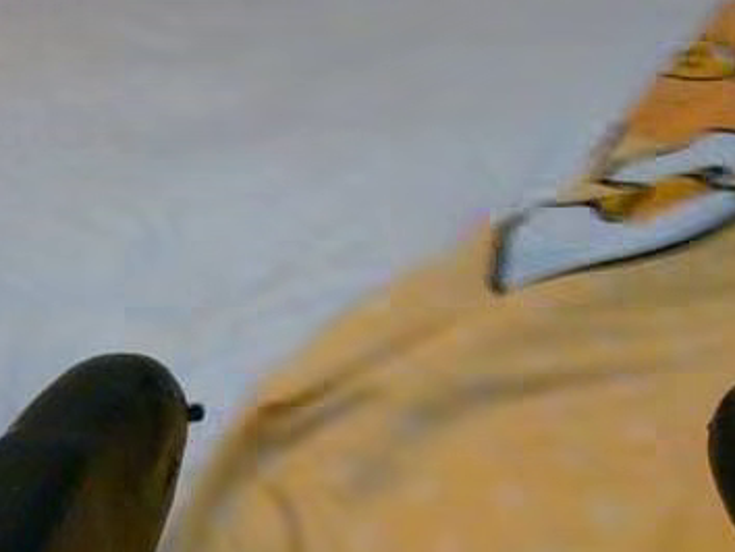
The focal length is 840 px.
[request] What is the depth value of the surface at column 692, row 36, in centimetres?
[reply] Roughly 69.1 cm.
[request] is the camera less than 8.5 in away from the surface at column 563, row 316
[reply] No.
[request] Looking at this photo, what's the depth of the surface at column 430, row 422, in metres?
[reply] Roughly 0.306 m.
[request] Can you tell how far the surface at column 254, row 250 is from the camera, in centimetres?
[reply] Roughly 46.1 cm.
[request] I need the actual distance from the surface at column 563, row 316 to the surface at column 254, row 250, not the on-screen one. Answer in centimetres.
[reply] Roughly 19.0 cm.
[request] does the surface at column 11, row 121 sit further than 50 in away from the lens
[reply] No.
